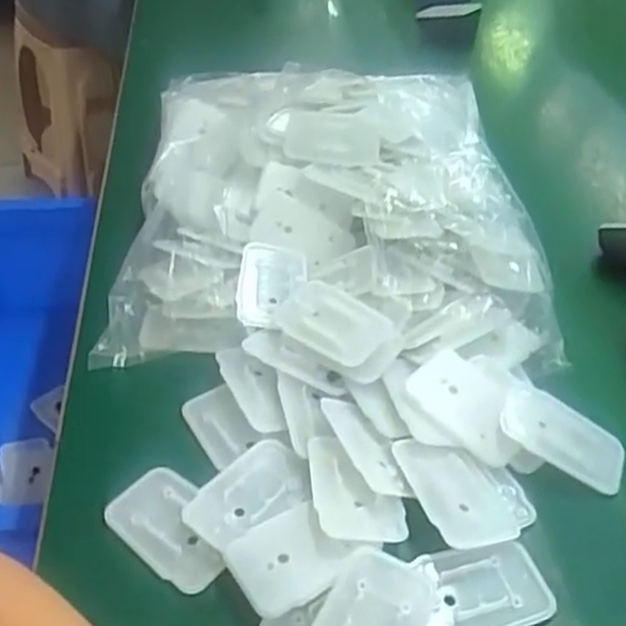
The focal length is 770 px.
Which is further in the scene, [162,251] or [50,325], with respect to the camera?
[50,325]

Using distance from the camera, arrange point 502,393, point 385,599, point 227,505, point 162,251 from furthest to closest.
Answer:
point 162,251, point 502,393, point 227,505, point 385,599

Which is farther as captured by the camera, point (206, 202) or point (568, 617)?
point (206, 202)

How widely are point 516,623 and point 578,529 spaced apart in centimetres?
6.3

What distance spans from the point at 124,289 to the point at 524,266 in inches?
9.61

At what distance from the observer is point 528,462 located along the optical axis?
1.318 feet

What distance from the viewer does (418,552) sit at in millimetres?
362

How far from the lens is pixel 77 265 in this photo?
793 mm

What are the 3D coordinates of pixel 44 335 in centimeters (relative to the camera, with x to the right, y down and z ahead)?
(-28.9, 2.3, 82.4)

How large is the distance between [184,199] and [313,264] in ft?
0.34

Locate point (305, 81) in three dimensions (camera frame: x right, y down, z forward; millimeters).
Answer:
(-6, -163, 535)

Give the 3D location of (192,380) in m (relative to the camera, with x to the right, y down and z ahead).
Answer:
(-0.070, 0.039, 0.447)

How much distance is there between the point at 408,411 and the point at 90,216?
46.5 cm

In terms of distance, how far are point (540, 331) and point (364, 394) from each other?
0.398 ft

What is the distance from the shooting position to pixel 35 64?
144.2 cm

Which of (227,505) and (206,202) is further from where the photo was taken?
(206,202)

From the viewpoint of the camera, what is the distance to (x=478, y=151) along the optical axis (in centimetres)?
47.9

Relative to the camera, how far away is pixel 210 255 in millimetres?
503

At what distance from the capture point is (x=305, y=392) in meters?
0.43

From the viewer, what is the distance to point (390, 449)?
403 millimetres

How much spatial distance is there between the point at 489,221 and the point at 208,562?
256 mm

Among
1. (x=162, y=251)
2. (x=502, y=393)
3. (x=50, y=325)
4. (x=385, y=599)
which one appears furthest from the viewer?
(x=50, y=325)

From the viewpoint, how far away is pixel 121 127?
2.526 ft
